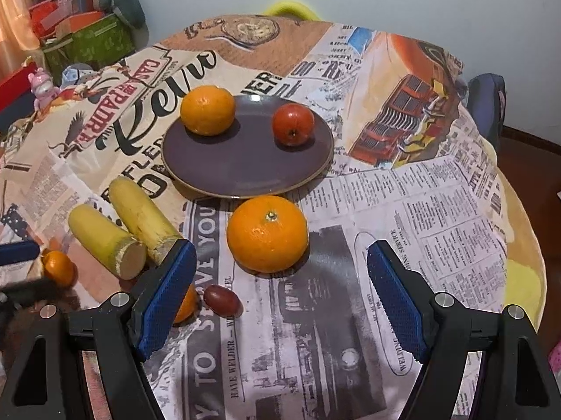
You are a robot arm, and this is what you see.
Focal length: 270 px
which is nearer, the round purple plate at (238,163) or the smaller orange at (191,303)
smaller orange

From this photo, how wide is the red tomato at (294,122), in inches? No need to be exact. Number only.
2

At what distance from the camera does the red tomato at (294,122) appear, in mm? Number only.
288

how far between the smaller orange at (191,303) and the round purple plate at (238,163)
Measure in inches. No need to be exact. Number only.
6

